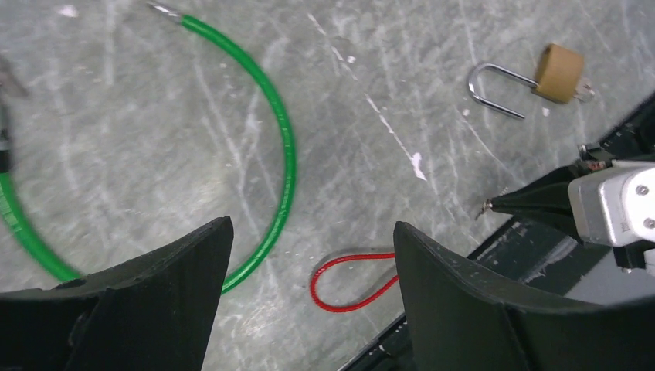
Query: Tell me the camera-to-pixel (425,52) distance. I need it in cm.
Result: About 35.9 cm.
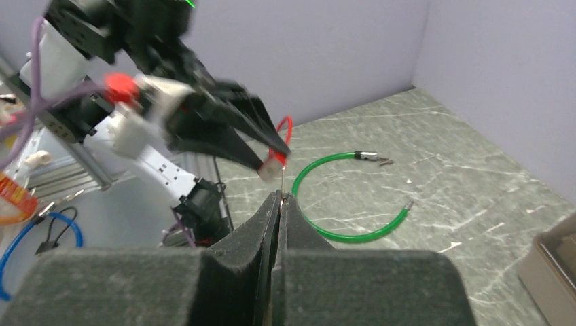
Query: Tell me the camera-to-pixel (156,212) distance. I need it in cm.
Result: About 72.7 cm.
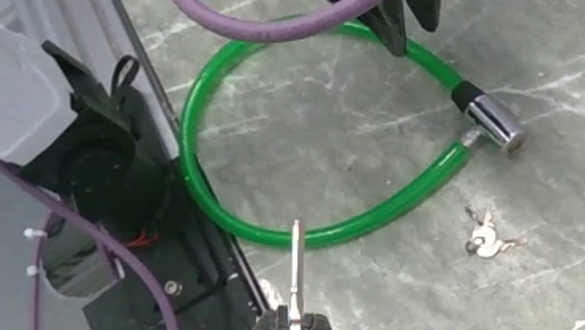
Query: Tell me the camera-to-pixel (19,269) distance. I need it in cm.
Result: About 57.4 cm.
